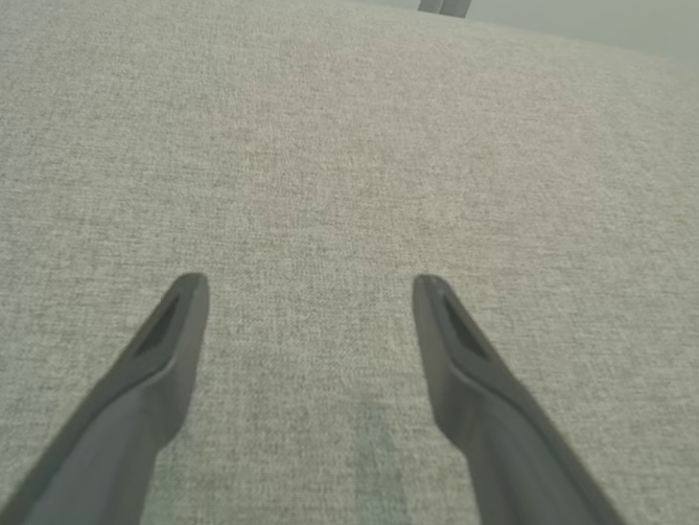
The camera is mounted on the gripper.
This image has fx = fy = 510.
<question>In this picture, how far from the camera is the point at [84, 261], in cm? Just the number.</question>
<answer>13.6</answer>
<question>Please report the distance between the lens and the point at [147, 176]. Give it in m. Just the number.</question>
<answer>0.164</answer>
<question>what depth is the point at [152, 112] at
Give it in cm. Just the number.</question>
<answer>18.9</answer>
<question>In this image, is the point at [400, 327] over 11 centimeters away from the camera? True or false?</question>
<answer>True.</answer>
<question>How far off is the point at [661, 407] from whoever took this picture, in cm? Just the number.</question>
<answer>15.1</answer>
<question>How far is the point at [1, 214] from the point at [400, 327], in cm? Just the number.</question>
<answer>12.2</answer>
